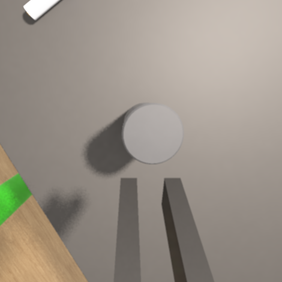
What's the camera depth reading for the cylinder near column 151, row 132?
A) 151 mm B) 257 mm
A)

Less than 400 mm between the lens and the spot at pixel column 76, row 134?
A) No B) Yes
B)

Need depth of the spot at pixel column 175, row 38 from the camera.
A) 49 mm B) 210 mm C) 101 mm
B)

